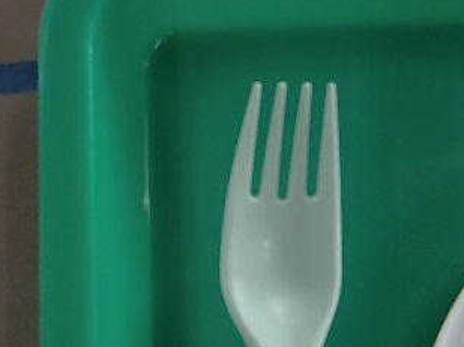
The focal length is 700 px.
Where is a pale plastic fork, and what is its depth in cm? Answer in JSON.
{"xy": [280, 242], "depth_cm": 18.3}
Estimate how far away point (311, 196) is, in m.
0.192
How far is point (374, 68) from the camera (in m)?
0.205
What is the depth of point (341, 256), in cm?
20.2
